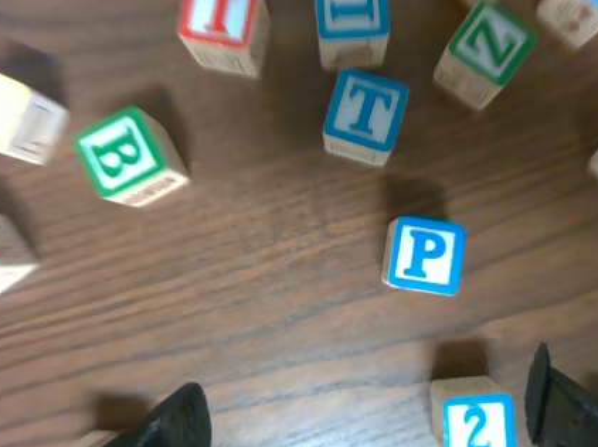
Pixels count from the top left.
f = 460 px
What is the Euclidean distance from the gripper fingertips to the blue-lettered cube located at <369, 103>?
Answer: 13.6 centimetres
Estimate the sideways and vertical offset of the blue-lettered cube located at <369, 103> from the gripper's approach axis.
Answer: right 0.3 centimetres, up 4.7 centimetres
